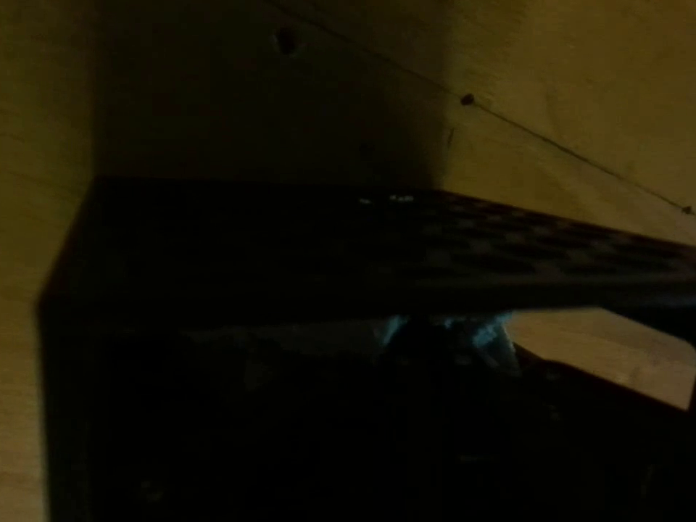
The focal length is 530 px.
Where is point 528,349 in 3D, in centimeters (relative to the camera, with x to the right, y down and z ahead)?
(8.6, 4.2, 26.1)

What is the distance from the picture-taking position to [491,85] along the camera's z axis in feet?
0.713

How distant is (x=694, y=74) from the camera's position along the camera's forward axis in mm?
257

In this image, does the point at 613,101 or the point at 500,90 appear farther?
the point at 613,101

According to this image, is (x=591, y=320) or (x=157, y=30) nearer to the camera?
(x=157, y=30)

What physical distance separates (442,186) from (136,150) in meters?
0.119

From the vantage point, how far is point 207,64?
0.174m

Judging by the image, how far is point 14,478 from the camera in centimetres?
18.5

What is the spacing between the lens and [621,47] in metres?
0.237

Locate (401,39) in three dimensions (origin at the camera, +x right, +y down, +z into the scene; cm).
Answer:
(1.9, -8.1, 19.8)

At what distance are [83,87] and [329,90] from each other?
82 mm

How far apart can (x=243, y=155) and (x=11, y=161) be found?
0.074 meters

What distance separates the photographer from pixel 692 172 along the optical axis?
10.77 inches

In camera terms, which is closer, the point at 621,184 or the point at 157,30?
the point at 157,30

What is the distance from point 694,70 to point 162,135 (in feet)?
0.780

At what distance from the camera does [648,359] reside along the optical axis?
301 millimetres

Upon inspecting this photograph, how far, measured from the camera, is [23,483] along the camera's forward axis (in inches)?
7.35

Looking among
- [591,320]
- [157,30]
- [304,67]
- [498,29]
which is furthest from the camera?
[591,320]

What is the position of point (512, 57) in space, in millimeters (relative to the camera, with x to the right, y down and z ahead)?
(65, -81, 218)

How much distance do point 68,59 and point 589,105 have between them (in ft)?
0.675

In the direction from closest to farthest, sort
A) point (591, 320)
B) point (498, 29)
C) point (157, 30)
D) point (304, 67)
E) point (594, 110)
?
point (157, 30)
point (304, 67)
point (498, 29)
point (594, 110)
point (591, 320)

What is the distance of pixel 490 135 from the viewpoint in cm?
22.3

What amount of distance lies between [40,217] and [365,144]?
116mm
